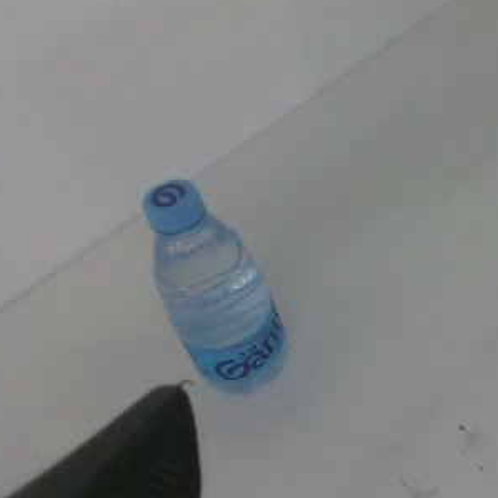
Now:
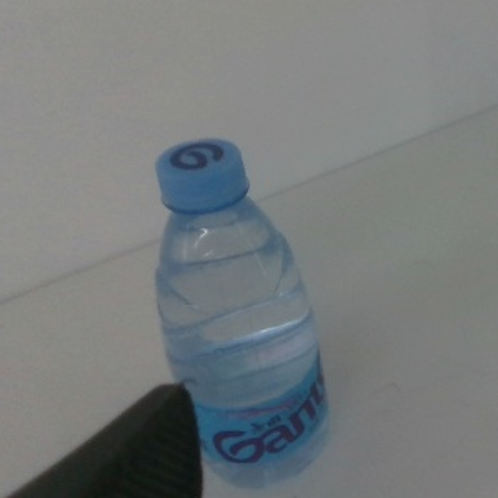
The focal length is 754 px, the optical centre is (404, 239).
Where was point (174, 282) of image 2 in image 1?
[165, 272]
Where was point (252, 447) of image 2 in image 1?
[241, 368]
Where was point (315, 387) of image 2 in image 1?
[274, 321]
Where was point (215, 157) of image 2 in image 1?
[181, 194]
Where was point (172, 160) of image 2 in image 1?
[152, 201]
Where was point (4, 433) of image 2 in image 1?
[55, 397]
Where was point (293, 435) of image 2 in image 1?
[267, 354]
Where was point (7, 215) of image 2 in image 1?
[3, 237]
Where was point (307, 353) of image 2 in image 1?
[264, 298]
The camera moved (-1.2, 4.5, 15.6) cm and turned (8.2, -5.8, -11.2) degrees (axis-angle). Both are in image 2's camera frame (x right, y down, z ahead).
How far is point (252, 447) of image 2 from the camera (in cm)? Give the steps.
In image 1: (241, 368)
Lens distortion: small
With the camera's turn undone = (241, 368) rotated by (-8.2, 5.8, 11.2) degrees = (282, 451)
Parallax in x = 282 - 252 = 30 px
Pixels from centre = 282 - 404 = -122 px
Depth = (focal length * move right - pixels from centre * move ahead) / parallax = (754 * (-1.2) - (-122) * 15.6) / 30 = (-904.8 - (-1903.2)) / 30 = 998.4 / 30 = 33.3 cm
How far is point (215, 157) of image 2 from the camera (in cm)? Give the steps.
In image 1: (181, 194)
Lens distortion: small
With the camera's turn undone = (181, 194) rotated by (-8.2, 5.8, 11.2) degrees = (264, 267)
Parallax in y = 267 - 157 = 110 px
Pixels from centre = 267 - 239 = 28 px
Depth = (focal length * move down - pixels from centre * move ahead) / parallax = (754 * 4.5 - 28 * 15.6) / 110 = (3393 - 436.8) / 110 = 2956.2 / 110 = 26.9 cm
